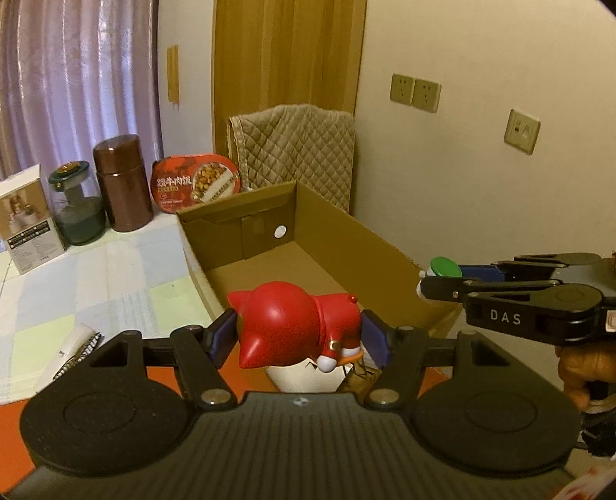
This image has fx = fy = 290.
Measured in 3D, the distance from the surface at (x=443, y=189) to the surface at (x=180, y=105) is 907 mm.
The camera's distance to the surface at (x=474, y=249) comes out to 728 mm.
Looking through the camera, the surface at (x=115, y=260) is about 478 mm away.
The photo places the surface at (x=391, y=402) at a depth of 57 mm.
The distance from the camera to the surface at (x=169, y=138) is 1138 mm.
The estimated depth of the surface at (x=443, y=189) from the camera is 761 mm.
